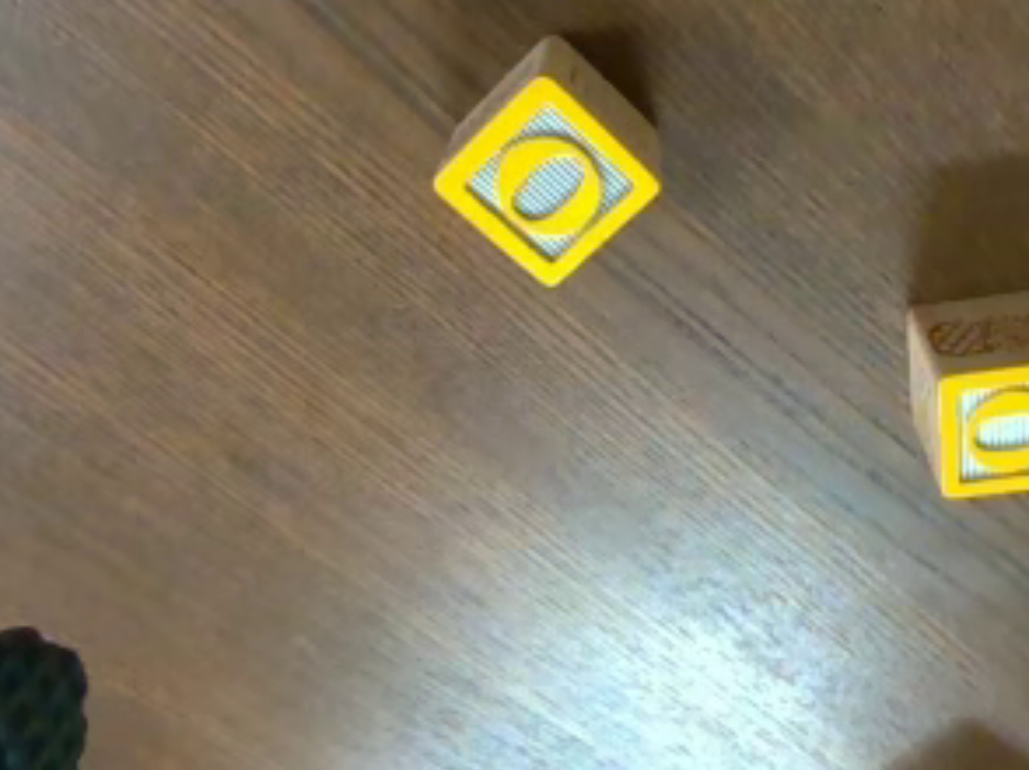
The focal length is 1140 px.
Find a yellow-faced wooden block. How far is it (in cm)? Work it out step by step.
Position in the image: (995, 351)
Edge pixels: (993, 300), (1012, 491)
Size in pixels = √((1012 - 993)² + (491 - 300)²) = 192 px
Physical size ≈ 4.0 cm
Distance = focal length × physical size / size in pixels = 1140 × 4.0 / 192 = 23.8 cm
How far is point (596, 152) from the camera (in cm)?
20.3
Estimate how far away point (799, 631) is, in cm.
29.1
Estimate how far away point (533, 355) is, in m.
0.256
